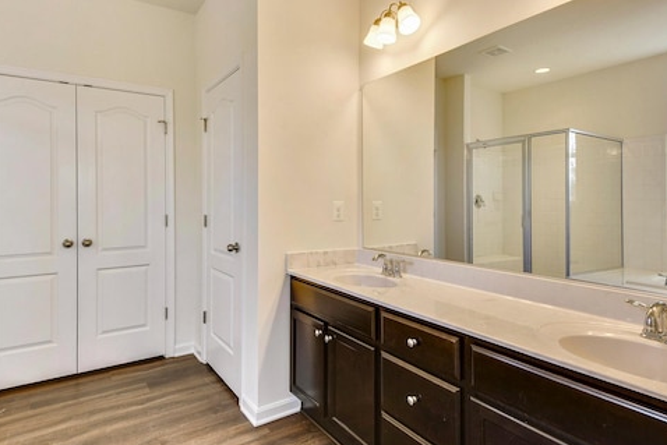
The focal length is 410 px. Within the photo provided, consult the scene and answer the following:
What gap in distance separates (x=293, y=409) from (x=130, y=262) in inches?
62.7

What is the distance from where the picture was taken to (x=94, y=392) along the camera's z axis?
265 cm

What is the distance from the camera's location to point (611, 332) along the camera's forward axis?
1298 millimetres

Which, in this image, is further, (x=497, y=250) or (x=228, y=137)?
(x=228, y=137)

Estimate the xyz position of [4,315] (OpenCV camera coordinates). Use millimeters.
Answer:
(-2087, 585, 2618)

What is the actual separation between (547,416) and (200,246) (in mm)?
2673

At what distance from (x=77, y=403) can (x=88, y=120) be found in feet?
5.98

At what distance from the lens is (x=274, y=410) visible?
2.34 metres

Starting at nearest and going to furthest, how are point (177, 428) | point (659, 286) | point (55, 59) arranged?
point (659, 286), point (177, 428), point (55, 59)

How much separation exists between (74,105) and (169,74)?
700 mm

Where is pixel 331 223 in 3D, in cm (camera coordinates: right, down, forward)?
(-2, 0, 248)

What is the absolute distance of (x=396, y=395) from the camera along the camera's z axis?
1630 mm

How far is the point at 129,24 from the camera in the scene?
2912mm

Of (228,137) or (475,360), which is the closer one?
(475,360)

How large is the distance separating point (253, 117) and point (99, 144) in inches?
53.4

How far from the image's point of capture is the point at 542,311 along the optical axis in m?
1.53

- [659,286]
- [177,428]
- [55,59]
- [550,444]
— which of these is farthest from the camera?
[55,59]

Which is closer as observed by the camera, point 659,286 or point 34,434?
point 659,286

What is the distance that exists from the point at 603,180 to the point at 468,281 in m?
0.70

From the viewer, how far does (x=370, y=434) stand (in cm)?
179

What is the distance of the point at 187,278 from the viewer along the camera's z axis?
10.6 feet

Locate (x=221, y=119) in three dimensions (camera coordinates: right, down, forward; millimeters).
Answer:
(-761, -703, 2721)

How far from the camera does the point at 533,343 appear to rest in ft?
3.85
